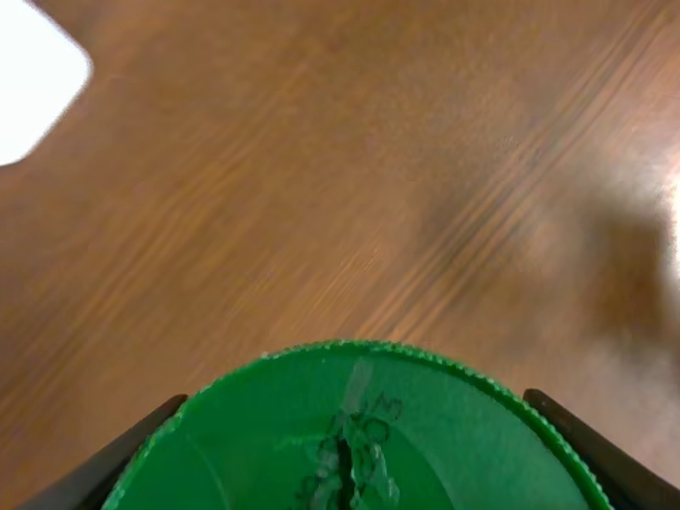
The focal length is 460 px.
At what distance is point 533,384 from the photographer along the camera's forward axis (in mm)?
308

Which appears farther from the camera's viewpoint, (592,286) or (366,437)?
(592,286)

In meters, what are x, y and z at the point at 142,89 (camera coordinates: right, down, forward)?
(-0.130, -0.109, 0.309)

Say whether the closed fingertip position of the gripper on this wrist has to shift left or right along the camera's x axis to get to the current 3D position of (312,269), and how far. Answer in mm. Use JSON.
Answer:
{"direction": "left", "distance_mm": 22}

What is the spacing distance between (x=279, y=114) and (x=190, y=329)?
15.4 cm

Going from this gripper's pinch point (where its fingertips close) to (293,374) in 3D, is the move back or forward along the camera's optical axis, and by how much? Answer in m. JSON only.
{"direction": "back", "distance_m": 0.026}

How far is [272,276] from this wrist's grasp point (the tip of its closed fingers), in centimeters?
21.7

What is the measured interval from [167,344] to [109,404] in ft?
0.170

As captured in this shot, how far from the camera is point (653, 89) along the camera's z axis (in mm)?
321

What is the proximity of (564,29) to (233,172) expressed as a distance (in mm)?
256

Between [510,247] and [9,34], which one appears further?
[510,247]

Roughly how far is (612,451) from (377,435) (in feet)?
0.125

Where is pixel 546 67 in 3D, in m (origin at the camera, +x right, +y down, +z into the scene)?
(0.147, -0.134, 0.319)

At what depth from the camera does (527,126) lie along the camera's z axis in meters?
0.317

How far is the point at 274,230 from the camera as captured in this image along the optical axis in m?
0.307

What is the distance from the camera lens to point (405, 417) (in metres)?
0.066

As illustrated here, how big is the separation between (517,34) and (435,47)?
61mm

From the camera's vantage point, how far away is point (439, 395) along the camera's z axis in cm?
6.7

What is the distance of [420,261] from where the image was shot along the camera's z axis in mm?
309

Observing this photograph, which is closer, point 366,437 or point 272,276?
point 366,437

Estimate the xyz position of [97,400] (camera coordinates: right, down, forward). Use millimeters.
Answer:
(-154, 92, 298)

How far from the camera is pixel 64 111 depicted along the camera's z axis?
306 mm

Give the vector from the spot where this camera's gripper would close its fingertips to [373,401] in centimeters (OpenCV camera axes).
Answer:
(0.1, -1.2, -2.8)

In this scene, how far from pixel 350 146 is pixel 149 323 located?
0.176 meters

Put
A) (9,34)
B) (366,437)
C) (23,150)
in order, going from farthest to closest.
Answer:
(23,150) → (9,34) → (366,437)

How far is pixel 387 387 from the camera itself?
0.224 feet

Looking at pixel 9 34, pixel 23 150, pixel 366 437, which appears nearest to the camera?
pixel 366 437
